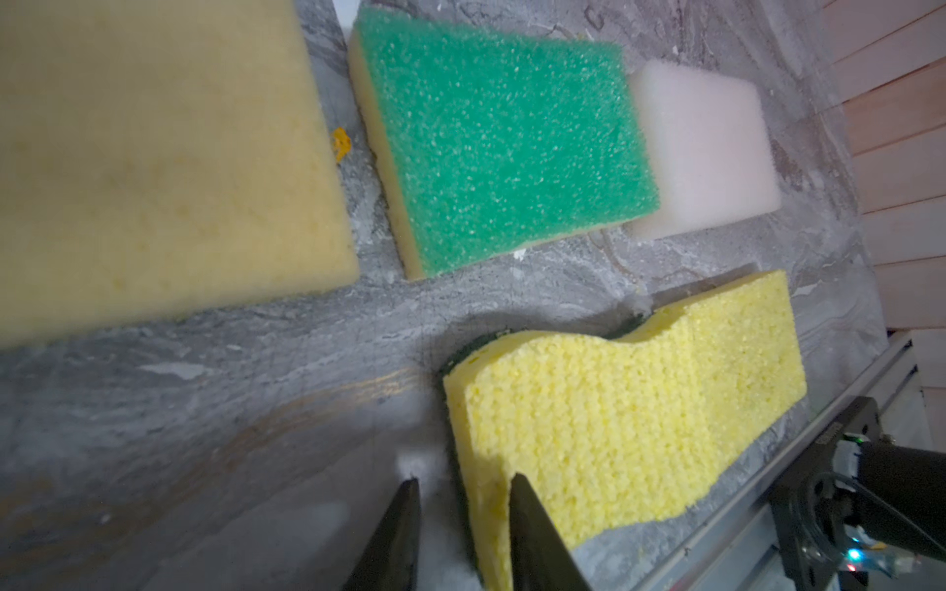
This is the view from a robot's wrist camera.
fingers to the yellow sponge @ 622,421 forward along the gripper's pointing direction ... 24 mm.
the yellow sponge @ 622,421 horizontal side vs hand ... Right.
